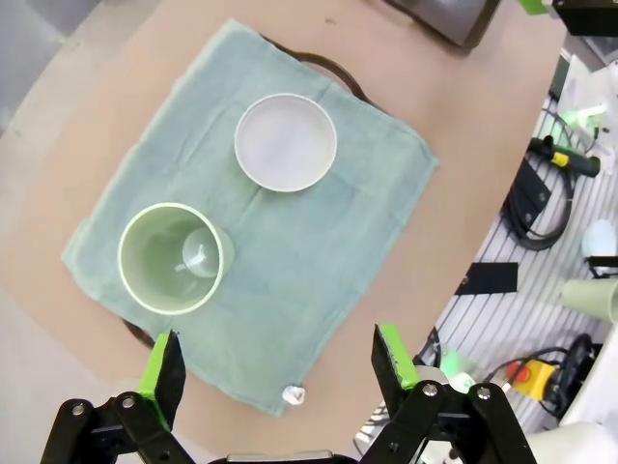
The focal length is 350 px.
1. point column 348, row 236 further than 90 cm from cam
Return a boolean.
False
